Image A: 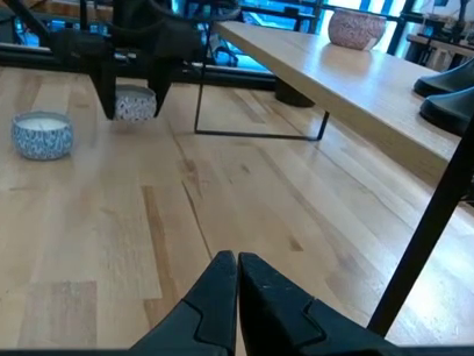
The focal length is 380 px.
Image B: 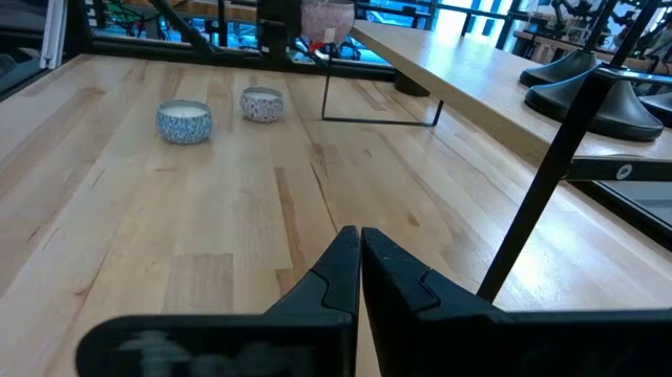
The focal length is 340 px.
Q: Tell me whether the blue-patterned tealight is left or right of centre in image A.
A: left
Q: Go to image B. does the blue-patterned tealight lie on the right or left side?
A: left
